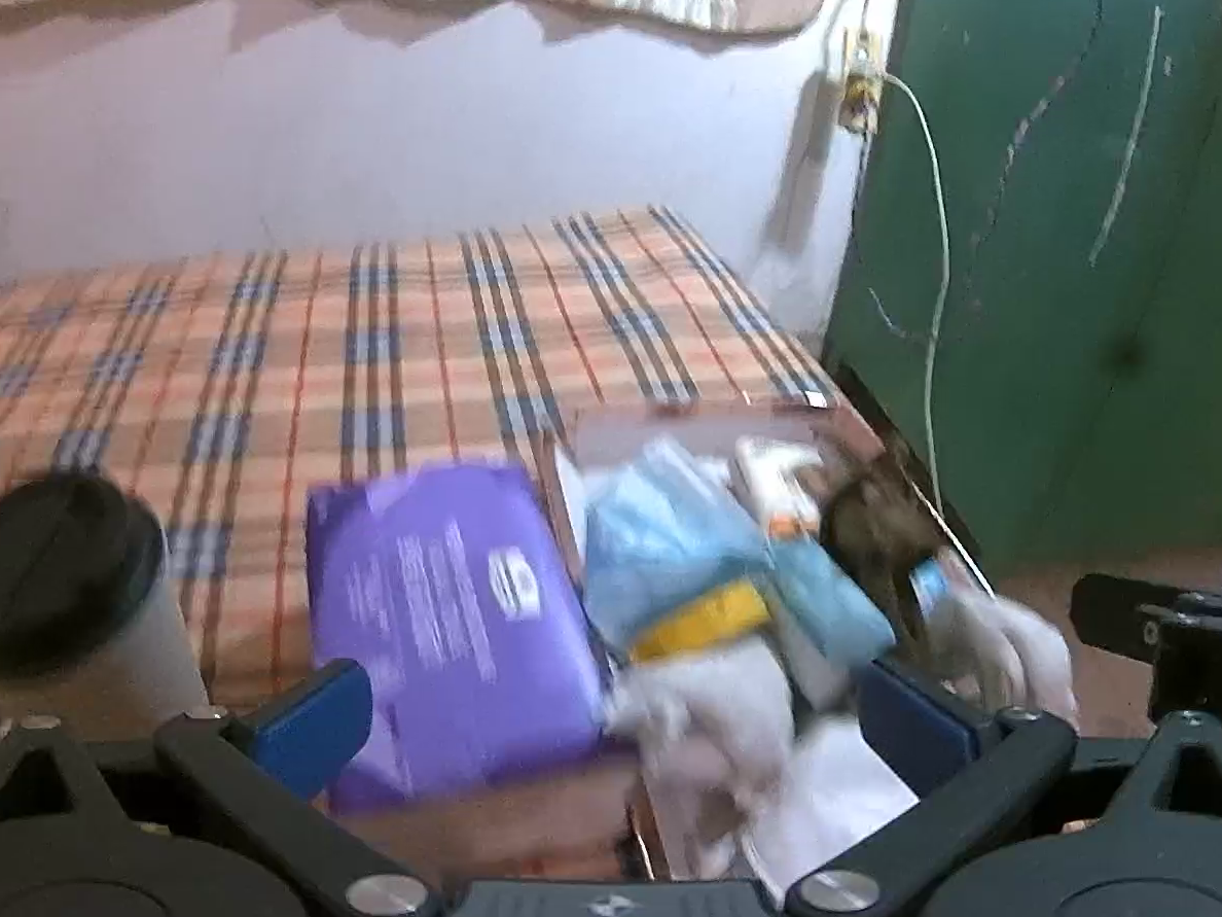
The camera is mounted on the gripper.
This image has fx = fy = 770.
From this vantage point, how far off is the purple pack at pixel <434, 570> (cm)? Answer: The purple pack at pixel <434, 570> appears at a camera distance of 26.5 centimeters.
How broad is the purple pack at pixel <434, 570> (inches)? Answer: For the purple pack at pixel <434, 570>, the width is 3.7 inches.
